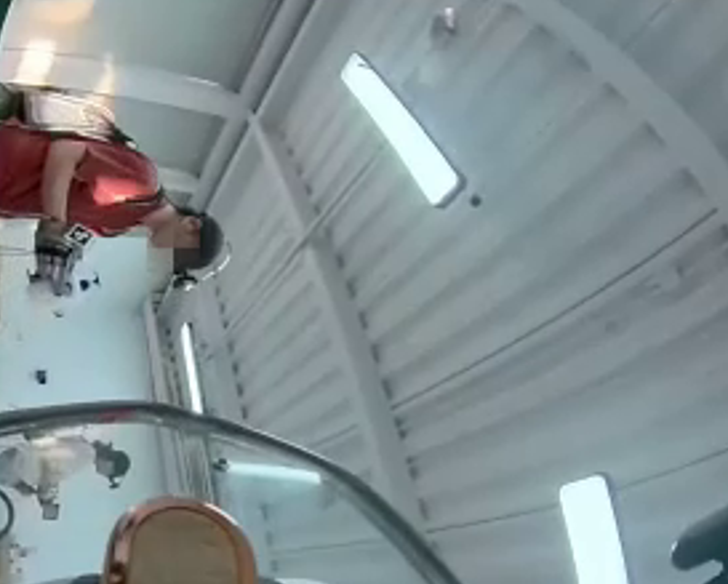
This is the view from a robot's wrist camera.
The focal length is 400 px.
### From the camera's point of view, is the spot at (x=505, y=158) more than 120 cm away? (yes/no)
Yes

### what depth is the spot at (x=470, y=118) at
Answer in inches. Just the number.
91.4

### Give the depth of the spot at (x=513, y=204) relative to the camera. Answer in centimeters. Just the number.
212.2

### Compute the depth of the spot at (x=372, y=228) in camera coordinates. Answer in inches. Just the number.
110.3

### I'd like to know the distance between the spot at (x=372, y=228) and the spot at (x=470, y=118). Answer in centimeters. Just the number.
88.8

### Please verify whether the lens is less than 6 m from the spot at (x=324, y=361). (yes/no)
Yes

